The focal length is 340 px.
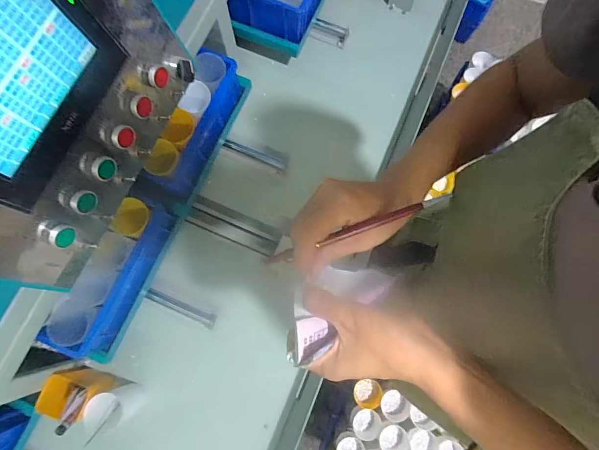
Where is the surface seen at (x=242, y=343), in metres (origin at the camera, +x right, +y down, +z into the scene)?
(-0.116, 0.241, 0.691)

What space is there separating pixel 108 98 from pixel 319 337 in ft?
1.161

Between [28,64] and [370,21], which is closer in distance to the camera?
[28,64]

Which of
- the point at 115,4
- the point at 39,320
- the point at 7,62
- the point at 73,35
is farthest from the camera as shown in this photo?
the point at 39,320

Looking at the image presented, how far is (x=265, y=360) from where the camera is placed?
68.8cm

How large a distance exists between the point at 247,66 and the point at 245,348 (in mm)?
642

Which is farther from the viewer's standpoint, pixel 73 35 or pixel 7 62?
pixel 73 35

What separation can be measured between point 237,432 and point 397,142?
682 mm

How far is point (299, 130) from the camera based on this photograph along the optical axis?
2.542 ft

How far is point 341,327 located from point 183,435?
0.554m

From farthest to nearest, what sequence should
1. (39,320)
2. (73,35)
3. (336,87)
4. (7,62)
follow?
1. (336,87)
2. (39,320)
3. (73,35)
4. (7,62)

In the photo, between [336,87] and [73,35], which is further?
[336,87]

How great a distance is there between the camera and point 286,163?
0.745 metres

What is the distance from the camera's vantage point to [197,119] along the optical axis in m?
0.624

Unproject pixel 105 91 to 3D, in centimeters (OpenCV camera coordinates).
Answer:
(-21.7, -15.0, 38.1)

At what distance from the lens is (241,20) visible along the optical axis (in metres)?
0.729

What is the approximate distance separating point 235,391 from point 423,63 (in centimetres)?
83.2

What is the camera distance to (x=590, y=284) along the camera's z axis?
194 mm

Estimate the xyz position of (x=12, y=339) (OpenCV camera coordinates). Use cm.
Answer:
(-41.2, 16.4, 48.6)

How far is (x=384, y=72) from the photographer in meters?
0.813

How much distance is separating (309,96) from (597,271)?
2.313 ft

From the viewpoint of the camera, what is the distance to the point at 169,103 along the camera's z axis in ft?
1.495

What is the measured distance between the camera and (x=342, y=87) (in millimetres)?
807
